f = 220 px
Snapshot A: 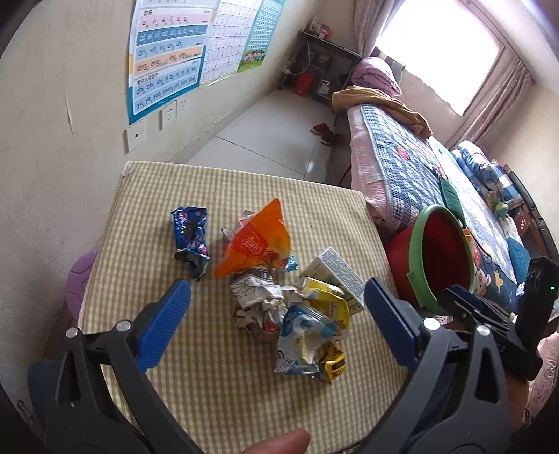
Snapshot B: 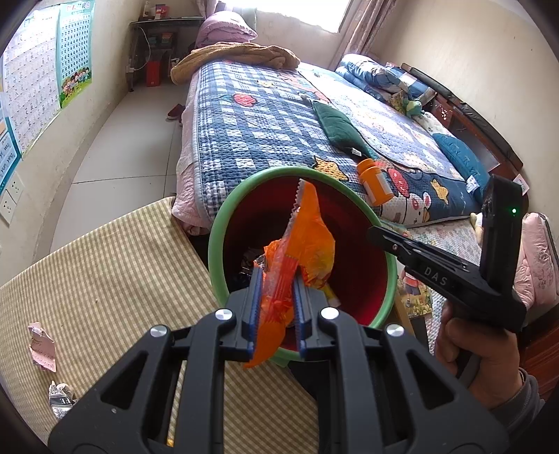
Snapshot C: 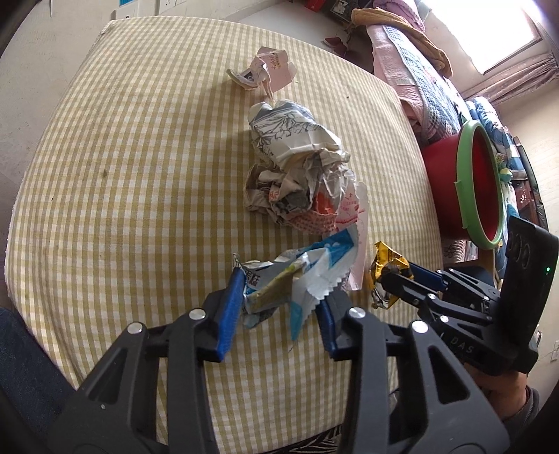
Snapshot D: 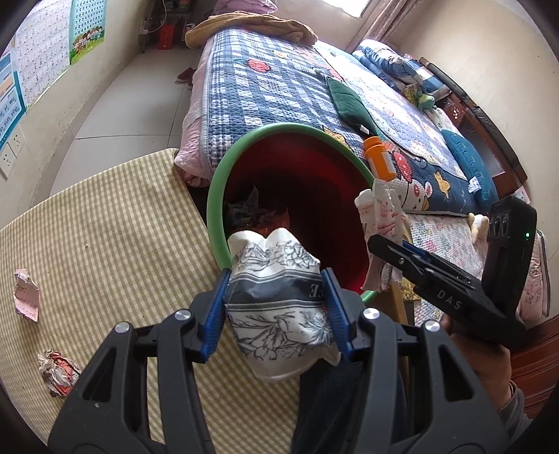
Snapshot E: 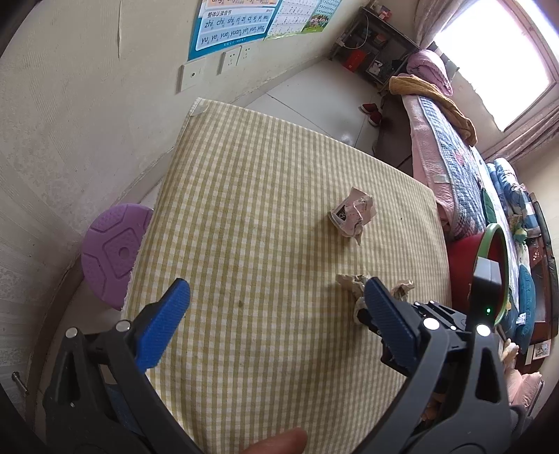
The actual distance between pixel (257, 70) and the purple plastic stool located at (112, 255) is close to 35 inches.
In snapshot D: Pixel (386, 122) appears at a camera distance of 30 inches.
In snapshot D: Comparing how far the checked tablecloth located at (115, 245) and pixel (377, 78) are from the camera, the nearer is the checked tablecloth located at (115, 245).
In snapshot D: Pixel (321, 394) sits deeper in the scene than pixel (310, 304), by 4 inches.
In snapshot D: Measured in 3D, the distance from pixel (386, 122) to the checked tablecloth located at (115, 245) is 38 inches.
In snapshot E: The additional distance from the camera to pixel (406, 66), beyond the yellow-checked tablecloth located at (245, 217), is 45 inches.
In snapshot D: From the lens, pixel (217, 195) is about 8 inches away.
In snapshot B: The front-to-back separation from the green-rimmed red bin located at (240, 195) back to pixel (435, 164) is 27 inches.
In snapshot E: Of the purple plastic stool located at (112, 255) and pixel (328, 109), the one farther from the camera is pixel (328, 109).
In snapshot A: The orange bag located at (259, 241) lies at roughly 10 inches from the camera.
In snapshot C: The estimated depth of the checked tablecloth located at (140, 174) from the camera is 5 inches.
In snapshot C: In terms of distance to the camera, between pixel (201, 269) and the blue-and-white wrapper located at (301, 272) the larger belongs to pixel (201, 269).
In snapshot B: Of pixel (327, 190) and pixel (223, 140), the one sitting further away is pixel (223, 140).
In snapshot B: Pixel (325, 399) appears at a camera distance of 9 inches.
